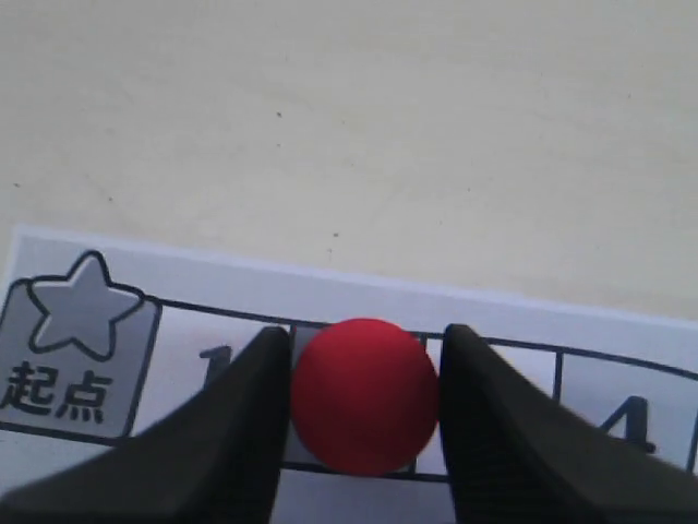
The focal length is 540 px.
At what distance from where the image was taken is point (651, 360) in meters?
0.188

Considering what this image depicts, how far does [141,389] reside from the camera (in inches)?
7.12

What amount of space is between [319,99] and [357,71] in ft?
0.066

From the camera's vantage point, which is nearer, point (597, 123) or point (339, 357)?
point (339, 357)

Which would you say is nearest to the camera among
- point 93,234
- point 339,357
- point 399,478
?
point 339,357

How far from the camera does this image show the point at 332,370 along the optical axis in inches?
4.72

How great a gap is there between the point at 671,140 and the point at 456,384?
0.167 m

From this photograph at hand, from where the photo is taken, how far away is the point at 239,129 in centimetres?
21.0

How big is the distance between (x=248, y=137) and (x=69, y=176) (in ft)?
0.222

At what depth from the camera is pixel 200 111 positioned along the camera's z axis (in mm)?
212

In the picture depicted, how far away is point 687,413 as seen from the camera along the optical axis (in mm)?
183

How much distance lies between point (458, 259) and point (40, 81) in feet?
0.580

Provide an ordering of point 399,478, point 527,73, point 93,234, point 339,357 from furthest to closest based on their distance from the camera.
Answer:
1. point 527,73
2. point 93,234
3. point 399,478
4. point 339,357

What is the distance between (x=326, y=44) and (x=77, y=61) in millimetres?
100

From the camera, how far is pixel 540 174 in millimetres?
207

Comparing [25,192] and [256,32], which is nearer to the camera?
[25,192]

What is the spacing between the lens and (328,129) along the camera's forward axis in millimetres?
211

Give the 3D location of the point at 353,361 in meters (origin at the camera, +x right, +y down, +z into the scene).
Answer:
(0.001, 0.027, 0.120)

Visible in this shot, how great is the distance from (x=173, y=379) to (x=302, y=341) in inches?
1.76

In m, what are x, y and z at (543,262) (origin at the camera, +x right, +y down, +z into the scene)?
(0.072, 0.008, 0.197)

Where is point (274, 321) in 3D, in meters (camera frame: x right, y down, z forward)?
(-0.026, 0.029, 0.189)

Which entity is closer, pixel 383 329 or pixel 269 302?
pixel 383 329

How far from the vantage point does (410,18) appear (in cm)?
22.7
